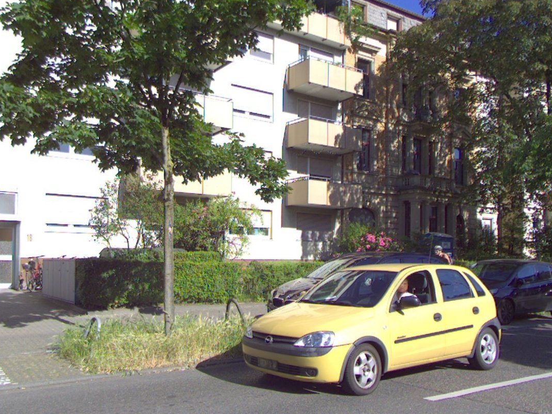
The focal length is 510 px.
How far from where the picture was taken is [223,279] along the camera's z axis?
1372cm

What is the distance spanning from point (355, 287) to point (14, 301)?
913 cm

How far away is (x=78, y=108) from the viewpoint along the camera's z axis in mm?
6384

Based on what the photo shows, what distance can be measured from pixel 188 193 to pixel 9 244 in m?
7.62

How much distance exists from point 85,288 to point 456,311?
319 inches

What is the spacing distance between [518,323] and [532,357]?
5.02 meters

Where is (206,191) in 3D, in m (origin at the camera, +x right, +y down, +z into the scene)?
(-2.73, -0.59, 19.68)

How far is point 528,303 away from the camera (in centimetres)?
1367

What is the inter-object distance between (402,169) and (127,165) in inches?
906

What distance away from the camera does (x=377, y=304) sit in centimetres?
620

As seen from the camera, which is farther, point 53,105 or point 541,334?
point 541,334

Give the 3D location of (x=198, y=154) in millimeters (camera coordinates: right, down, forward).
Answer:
(-1341, -877, 8656)

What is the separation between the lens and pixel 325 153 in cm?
2697

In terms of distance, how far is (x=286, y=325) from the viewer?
604cm

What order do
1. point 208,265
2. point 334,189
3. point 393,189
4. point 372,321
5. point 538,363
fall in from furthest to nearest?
point 393,189 → point 334,189 → point 208,265 → point 538,363 → point 372,321

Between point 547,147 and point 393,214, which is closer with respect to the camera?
point 547,147

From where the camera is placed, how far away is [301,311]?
246 inches

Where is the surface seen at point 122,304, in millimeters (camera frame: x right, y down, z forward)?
(-3693, 2257, 11709)

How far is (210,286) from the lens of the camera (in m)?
13.4

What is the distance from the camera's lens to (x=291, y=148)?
25.5 meters

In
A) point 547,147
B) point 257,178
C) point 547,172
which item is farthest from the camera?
point 547,147

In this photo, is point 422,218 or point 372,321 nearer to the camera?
point 372,321

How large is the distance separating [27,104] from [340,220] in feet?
73.1
